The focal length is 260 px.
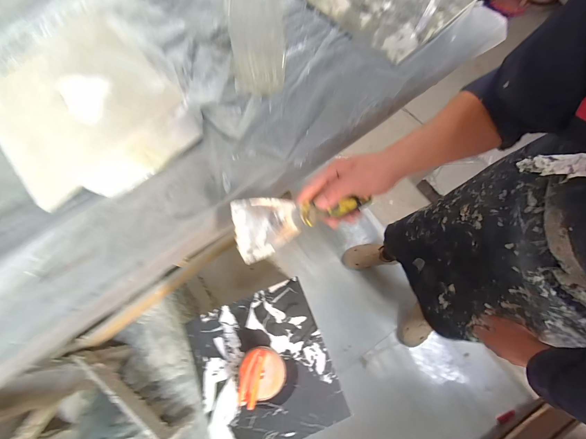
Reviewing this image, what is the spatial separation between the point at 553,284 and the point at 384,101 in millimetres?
451

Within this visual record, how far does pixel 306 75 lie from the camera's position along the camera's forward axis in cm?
43.4

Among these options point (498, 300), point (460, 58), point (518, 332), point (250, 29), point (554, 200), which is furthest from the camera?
point (498, 300)

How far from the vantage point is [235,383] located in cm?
64.0

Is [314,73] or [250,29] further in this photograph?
[314,73]

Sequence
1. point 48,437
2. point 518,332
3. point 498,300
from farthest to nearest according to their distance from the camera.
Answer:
point 48,437 → point 498,300 → point 518,332

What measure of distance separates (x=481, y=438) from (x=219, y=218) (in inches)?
52.42

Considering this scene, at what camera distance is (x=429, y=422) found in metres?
1.060

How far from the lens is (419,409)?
1082 millimetres

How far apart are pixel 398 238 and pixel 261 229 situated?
81.0cm

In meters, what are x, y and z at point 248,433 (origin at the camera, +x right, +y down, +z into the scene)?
(-0.106, 0.511, 0.611)

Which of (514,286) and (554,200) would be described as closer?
(554,200)

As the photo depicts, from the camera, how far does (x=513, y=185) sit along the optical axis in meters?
0.501

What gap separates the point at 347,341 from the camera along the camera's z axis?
1146 mm

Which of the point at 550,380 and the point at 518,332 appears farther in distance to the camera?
the point at 518,332

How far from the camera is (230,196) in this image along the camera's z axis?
0.373 m

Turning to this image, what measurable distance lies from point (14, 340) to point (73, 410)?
109.3 centimetres

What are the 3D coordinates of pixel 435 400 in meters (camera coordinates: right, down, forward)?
(0.602, 0.764, 1.083)

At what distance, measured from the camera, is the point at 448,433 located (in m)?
1.033

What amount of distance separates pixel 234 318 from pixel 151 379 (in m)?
0.717

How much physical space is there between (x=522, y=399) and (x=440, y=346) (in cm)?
31.8

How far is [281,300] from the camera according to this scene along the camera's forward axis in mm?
699

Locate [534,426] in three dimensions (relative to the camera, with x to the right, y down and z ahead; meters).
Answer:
(0.824, 0.710, 0.876)
